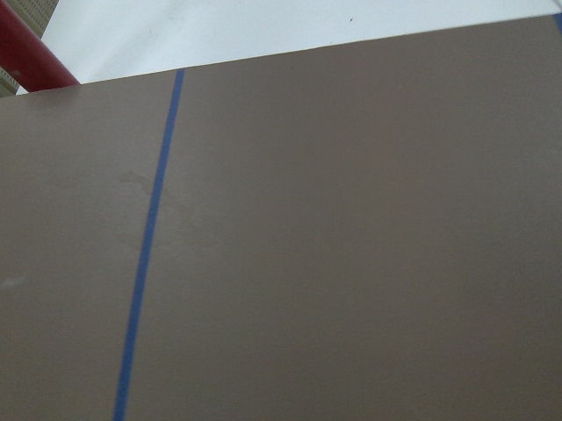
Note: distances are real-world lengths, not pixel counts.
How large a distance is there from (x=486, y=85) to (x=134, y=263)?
0.351 m

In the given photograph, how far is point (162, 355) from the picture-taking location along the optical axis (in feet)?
1.072

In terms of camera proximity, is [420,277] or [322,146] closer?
[420,277]

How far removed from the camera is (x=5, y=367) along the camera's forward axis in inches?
14.01

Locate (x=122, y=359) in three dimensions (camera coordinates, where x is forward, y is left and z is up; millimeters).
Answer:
(333, 130, -120)

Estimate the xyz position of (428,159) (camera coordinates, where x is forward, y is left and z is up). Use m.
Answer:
(0.345, -0.124, 0.045)

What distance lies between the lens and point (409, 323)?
0.962ft

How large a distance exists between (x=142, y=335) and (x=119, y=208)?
0.426 feet

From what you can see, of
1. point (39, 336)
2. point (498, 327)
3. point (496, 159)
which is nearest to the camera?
point (498, 327)

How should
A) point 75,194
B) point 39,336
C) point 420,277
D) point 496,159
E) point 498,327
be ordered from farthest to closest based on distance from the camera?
point 75,194 → point 39,336 → point 496,159 → point 420,277 → point 498,327

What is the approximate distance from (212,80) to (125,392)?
316 mm

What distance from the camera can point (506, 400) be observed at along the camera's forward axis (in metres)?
0.260

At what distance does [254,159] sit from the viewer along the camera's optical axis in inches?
15.25

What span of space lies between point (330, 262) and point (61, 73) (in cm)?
42.6

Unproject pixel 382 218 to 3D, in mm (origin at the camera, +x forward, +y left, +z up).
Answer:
(331, -82, -5)

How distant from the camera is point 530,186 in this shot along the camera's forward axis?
0.314 meters

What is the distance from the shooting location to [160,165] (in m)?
0.411

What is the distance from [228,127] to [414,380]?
28.0 cm

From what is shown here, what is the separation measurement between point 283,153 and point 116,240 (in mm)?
177

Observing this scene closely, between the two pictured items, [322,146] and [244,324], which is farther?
[322,146]

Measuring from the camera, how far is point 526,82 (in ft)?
1.159

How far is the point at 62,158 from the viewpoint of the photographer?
0.449 m

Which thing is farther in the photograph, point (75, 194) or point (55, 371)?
point (75, 194)
